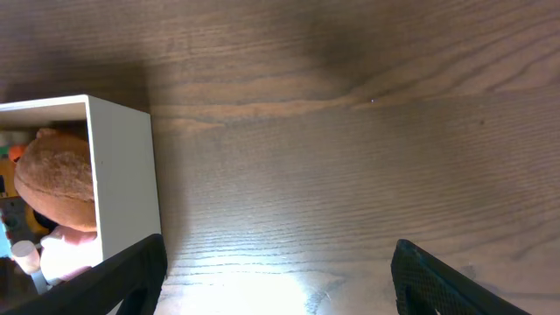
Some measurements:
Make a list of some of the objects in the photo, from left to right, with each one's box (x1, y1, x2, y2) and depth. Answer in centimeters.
- white box: [0, 94, 161, 260]; 24.8 cm
- brown plush toy: [14, 129, 96, 232]; 22.4 cm

